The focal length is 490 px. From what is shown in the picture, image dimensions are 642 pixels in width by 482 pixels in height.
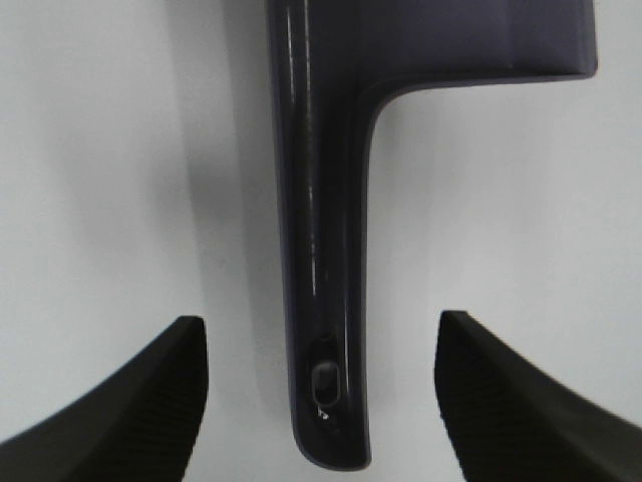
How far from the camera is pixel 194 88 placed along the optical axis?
0.579ft

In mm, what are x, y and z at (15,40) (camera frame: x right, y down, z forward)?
(-99, -58, 162)

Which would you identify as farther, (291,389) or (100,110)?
(291,389)

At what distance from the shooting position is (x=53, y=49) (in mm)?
165

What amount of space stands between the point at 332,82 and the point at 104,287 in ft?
0.378

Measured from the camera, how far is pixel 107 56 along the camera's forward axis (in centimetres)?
16.9

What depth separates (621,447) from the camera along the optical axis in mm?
67

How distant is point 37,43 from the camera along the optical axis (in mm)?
164

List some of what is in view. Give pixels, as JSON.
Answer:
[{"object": "handle", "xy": [321, 201]}]

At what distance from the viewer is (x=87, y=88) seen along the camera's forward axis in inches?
6.70

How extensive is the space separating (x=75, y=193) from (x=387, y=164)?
11.7 centimetres

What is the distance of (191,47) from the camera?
173mm

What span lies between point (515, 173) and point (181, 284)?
0.144 meters

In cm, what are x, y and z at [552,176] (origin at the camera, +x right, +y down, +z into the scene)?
(9.9, -1.8, 21.2)

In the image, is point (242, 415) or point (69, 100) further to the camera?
point (242, 415)

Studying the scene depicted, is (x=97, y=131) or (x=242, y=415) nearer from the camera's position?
(x=97, y=131)

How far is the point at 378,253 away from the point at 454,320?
9.7 centimetres

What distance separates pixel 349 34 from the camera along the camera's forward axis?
0.575ft
